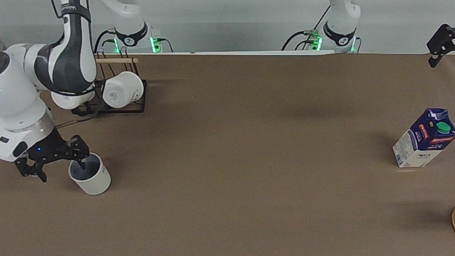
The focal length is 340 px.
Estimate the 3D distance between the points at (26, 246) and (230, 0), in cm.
141.5
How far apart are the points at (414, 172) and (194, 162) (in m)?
0.642
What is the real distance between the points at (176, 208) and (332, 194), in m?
0.430
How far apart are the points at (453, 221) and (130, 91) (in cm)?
95.1
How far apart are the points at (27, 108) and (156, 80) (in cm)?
55.6
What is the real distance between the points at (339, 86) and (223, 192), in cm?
55.5
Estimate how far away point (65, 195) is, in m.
0.915
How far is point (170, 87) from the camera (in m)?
1.152
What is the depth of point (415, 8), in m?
1.855
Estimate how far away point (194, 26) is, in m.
1.908
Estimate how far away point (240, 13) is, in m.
1.848
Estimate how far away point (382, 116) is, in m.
1.088
